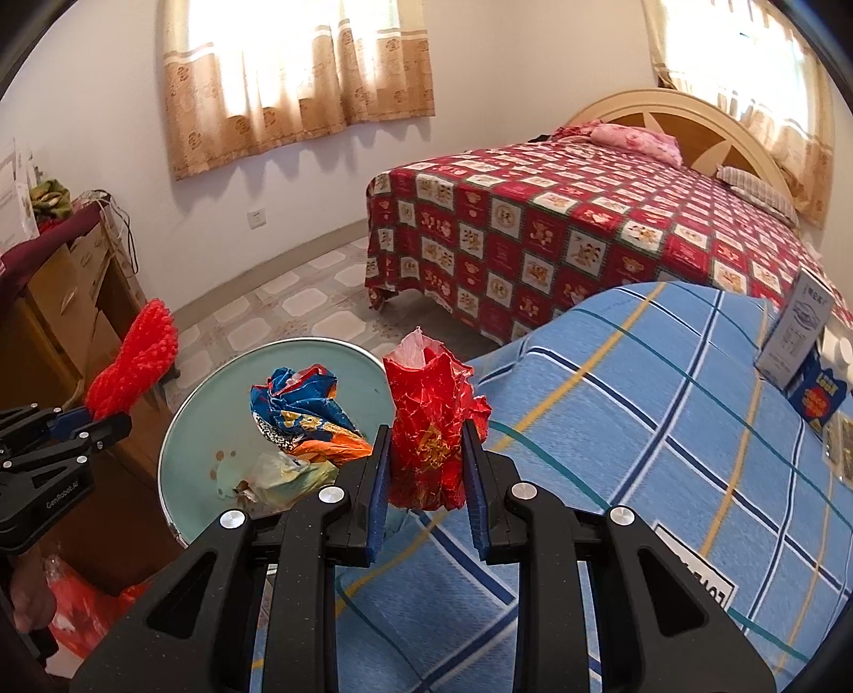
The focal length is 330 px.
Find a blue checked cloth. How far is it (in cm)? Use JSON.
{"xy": [665, 422], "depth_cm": 19.1}
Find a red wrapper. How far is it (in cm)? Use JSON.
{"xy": [431, 388], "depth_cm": 11.3}
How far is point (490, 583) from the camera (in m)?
0.130
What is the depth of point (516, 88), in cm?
201.5
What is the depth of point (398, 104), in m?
1.525
